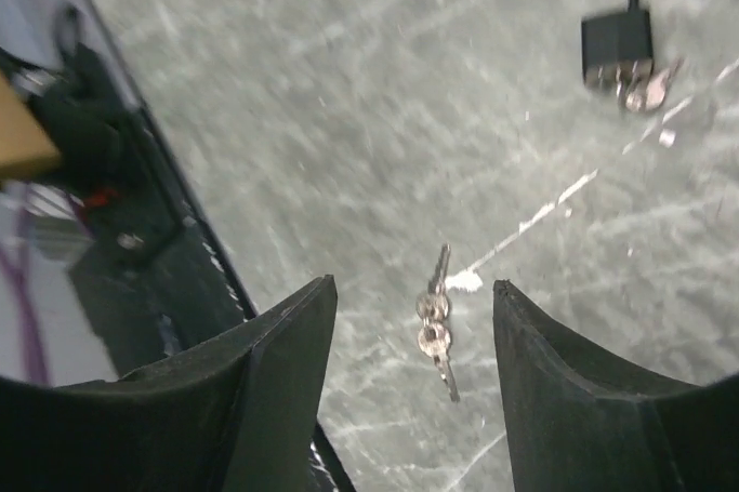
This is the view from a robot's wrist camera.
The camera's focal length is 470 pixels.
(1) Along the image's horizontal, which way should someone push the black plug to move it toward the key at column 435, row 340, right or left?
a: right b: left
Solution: b
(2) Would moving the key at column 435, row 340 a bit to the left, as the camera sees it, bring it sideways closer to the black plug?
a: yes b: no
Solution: b
